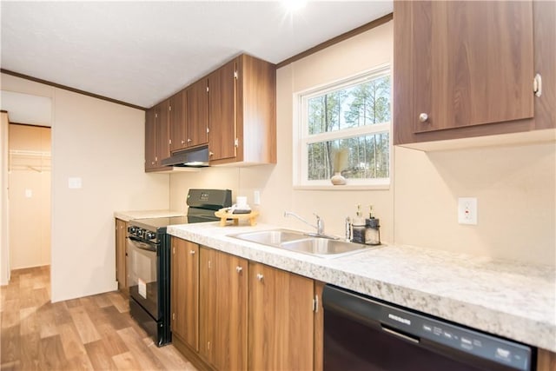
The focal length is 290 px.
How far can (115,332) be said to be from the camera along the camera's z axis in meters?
2.54

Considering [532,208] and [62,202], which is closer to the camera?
[532,208]

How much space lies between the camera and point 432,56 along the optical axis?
1125mm

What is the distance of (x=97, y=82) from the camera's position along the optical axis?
9.91ft

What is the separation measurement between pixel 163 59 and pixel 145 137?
1734 millimetres

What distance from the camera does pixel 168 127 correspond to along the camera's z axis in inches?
129

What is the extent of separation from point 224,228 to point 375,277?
1425mm

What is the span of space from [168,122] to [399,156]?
8.53 feet

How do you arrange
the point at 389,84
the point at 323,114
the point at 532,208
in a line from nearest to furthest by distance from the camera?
the point at 532,208, the point at 389,84, the point at 323,114

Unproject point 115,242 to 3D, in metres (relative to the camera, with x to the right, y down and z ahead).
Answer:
(-2.01, 0.71, 3.60)

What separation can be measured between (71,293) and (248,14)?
3460 millimetres

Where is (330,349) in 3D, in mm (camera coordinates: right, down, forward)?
(209, 653, 1159)

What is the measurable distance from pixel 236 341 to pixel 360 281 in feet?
3.13

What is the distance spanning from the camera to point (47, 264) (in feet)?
15.0

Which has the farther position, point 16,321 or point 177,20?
point 16,321

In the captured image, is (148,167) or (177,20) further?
(148,167)

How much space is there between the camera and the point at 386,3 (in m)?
1.60

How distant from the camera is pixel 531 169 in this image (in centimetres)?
120

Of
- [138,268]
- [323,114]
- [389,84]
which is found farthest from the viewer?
[138,268]

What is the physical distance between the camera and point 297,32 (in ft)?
6.36

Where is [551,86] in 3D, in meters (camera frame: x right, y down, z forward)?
(0.82, -0.30, 0.87)

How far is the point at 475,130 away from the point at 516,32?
1.04ft

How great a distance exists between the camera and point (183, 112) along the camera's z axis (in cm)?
298
